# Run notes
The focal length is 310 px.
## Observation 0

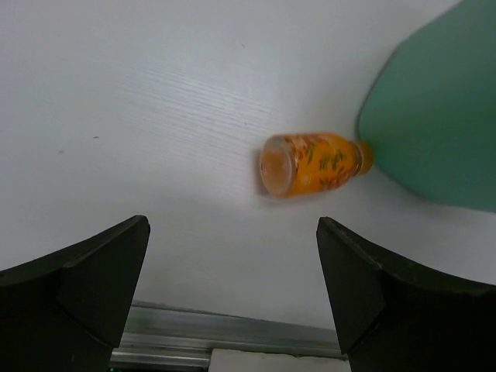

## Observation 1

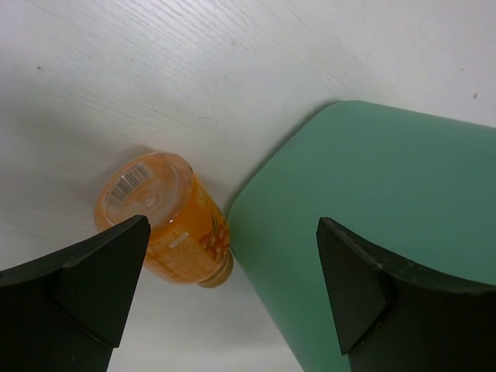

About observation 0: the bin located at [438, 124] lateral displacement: right 16.4 cm
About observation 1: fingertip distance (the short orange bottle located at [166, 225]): 3.6 cm
